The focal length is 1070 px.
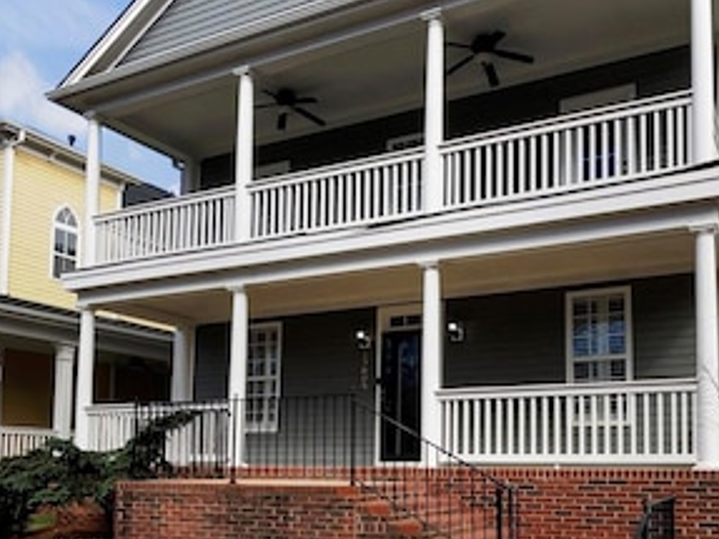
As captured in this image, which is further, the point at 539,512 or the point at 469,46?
the point at 469,46

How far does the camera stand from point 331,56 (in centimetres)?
1452

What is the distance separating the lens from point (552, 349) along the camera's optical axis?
14283 millimetres

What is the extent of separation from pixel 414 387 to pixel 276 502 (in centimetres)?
520

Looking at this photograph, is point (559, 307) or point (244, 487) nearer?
point (244, 487)

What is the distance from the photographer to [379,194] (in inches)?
528

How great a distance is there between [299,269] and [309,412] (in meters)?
3.35

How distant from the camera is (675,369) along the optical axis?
13.3 metres

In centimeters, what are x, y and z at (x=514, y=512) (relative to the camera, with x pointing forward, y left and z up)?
(1096, -155, -239)

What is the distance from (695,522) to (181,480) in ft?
18.7

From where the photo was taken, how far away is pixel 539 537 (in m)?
11.1

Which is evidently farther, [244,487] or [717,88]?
[717,88]

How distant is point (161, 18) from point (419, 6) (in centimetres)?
546

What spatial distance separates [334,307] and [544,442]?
5541 mm

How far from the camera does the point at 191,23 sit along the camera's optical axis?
648 inches

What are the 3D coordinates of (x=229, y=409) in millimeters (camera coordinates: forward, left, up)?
(14172, 1697, -1802)

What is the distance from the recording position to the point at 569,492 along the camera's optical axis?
11.0m

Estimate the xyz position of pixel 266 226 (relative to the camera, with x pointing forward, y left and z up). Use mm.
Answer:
(14727, 1276, 600)

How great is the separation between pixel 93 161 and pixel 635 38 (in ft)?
27.6

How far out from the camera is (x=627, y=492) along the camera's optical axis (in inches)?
418

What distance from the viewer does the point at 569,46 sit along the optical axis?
14.1 meters
